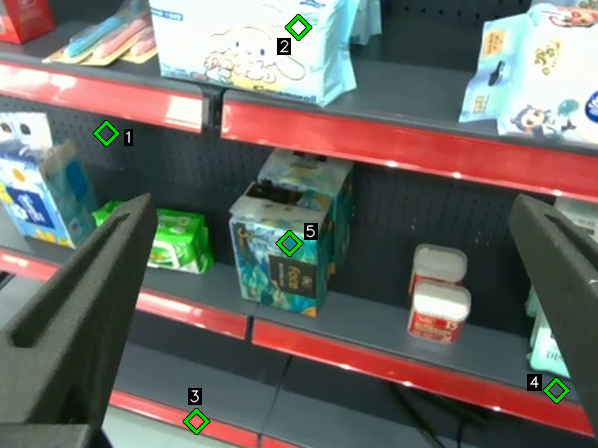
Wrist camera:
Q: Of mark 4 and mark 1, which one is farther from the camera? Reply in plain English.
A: Comparing how far mark 1 and mark 4 are from the camera, the farther is mark 1.
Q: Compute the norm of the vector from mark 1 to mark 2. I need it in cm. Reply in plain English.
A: Measured in 3D, the distance from mark 1 to mark 2 is 64.1 cm.
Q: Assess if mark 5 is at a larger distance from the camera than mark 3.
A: No
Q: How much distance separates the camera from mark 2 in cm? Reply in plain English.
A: Along the camera's viewing axis, mark 2 is 43.6 cm out.
